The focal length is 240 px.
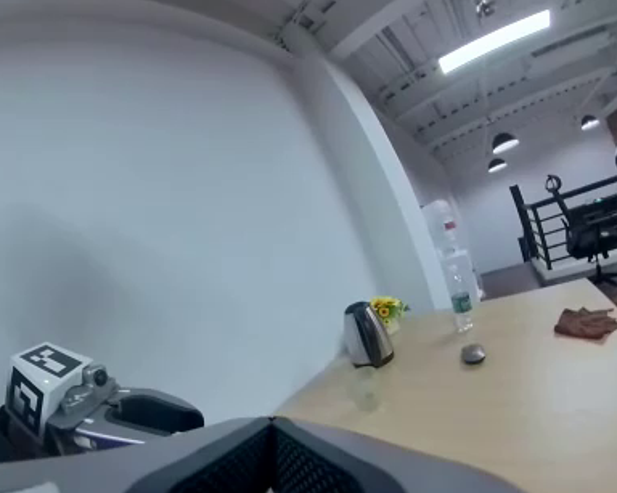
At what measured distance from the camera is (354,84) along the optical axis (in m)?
1.90

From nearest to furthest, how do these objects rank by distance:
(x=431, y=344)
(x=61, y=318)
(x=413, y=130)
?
1. (x=61, y=318)
2. (x=431, y=344)
3. (x=413, y=130)

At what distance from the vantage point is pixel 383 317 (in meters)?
0.96

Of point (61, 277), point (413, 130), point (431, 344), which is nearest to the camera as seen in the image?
point (61, 277)

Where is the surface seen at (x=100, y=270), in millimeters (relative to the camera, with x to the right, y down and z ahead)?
(-511, 35, 474)

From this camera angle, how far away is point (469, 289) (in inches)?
72.67

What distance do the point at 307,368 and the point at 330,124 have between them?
148.7 centimetres

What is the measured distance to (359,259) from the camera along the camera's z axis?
1.38 m

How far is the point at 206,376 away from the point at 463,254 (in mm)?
2046

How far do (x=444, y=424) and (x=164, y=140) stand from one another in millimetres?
1126

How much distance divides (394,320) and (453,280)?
315mm

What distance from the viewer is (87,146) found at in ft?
1.81

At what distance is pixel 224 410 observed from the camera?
0.55 metres

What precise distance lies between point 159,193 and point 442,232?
203.6cm

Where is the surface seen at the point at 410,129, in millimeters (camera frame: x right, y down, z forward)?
(1916, -2239, 4453)

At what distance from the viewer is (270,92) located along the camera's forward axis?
1.40 meters

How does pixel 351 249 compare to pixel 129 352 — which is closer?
pixel 129 352

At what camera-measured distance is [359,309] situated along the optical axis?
0.79 m

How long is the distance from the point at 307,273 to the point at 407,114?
11.086ft

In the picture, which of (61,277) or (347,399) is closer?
(61,277)

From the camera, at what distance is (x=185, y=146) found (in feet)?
2.67

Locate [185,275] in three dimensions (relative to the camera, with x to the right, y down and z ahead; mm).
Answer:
(-352, 73, 640)

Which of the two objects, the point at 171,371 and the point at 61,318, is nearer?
the point at 61,318
